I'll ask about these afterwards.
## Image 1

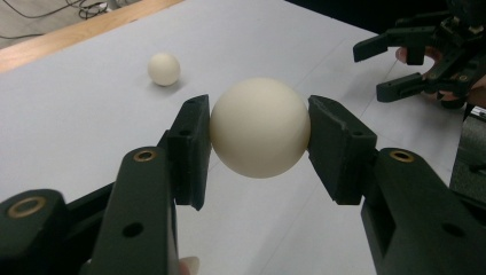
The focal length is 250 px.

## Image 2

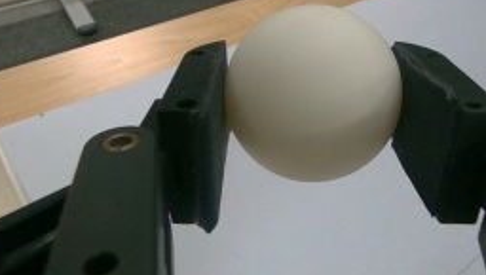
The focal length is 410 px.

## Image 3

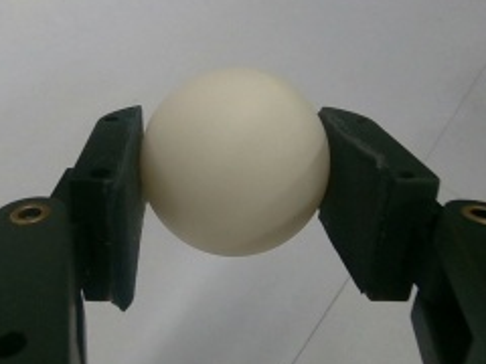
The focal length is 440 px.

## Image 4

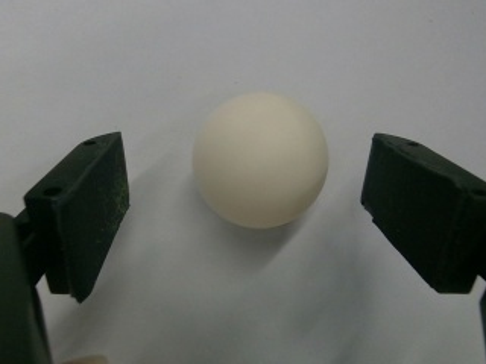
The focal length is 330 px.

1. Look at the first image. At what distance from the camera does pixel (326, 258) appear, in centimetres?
about 20.1 cm
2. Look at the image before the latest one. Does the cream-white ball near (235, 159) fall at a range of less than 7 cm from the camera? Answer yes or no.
no
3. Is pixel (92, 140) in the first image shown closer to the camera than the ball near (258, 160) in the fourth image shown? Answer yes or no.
no
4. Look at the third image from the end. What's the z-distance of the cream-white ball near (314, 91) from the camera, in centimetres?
about 9.5 cm
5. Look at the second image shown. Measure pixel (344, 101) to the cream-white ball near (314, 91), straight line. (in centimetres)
about 0.8 cm
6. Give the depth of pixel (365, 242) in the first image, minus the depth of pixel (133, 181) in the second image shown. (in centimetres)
14.3 cm
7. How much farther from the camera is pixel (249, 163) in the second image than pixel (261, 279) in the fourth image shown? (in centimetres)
23.7 cm
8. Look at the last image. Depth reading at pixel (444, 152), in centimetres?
about 13.6 cm
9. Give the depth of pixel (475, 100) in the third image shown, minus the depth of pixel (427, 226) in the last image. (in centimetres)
20.8 cm
